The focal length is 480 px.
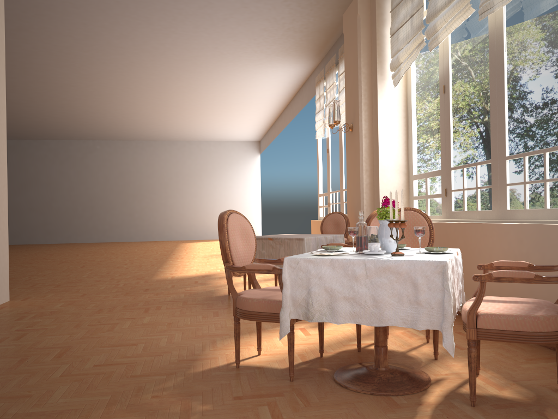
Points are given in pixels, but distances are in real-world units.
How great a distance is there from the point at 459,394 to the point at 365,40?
4386 mm

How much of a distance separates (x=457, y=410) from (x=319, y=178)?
7.70 metres

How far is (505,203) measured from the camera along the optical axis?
3762 mm

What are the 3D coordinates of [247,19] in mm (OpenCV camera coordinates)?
(-505, -3091, 7650)

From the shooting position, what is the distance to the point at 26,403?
2343mm

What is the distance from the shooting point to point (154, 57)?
935 centimetres

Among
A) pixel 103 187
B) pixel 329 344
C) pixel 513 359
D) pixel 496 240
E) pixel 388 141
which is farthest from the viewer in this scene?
pixel 103 187

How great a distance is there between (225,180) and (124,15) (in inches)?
490

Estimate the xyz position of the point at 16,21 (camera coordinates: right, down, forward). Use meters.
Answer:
(-4.09, -3.02, 7.52)

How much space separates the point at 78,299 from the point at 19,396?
3.09 m

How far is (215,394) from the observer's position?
2.41 m

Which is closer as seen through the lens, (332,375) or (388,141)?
(332,375)

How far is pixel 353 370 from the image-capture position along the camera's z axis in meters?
2.63

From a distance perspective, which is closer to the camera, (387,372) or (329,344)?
(387,372)

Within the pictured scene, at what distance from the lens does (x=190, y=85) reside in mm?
11353

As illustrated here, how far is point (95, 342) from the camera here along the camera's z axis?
11.5 ft

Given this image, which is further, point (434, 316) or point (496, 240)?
point (496, 240)

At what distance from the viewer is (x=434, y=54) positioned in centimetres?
487

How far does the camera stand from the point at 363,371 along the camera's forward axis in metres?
2.58

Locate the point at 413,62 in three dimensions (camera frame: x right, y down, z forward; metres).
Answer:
(1.49, -1.69, 5.36)

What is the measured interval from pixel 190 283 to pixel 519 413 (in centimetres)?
492

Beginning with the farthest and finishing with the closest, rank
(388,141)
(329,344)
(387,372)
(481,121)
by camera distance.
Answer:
1. (388,141)
2. (481,121)
3. (329,344)
4. (387,372)

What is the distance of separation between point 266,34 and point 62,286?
17.0 feet
